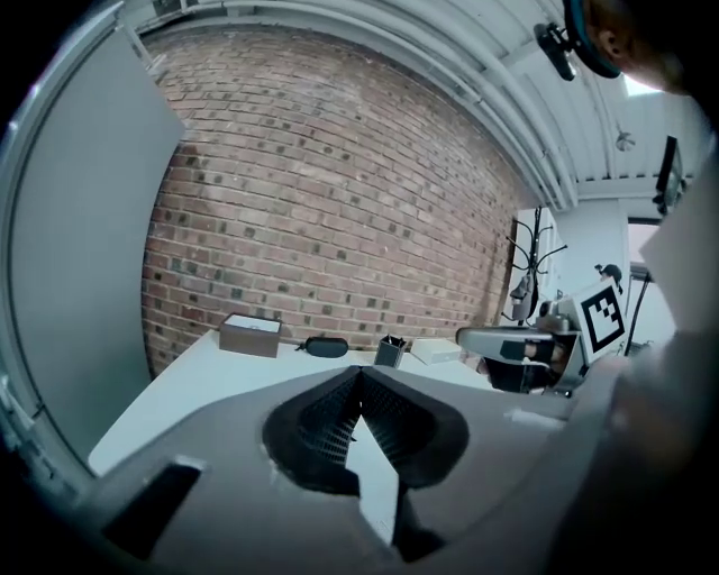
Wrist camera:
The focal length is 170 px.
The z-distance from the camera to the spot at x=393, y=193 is 72 centimeters.
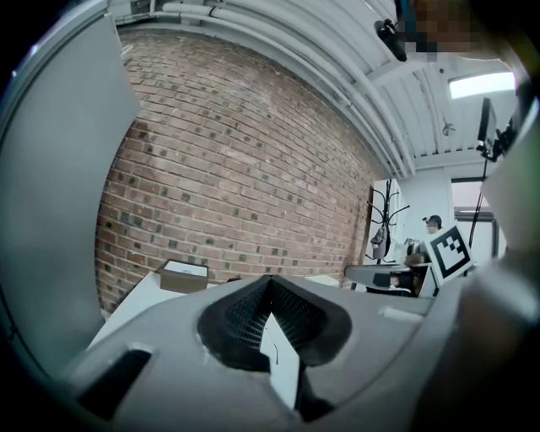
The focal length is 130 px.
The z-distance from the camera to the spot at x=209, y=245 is 59 centimeters.
